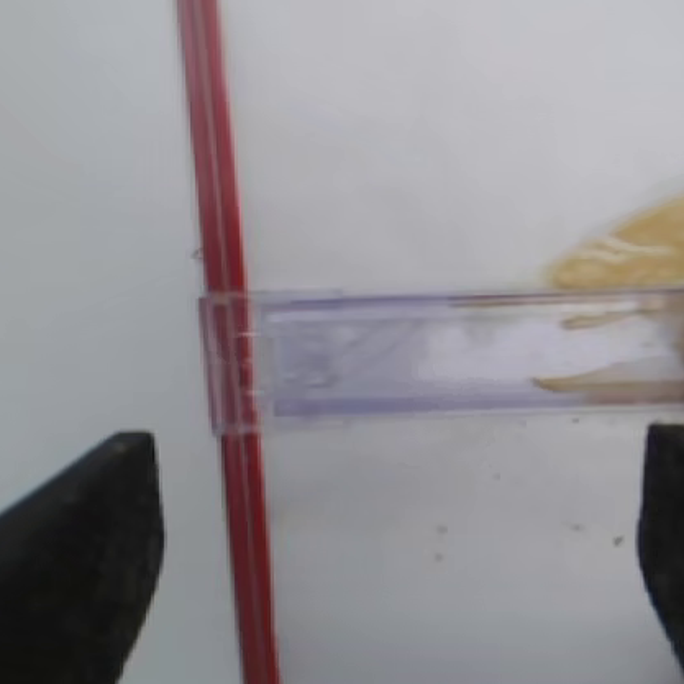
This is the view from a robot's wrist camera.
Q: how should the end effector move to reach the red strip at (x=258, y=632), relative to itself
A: 41mm to the left, 107mm down, 83mm forward
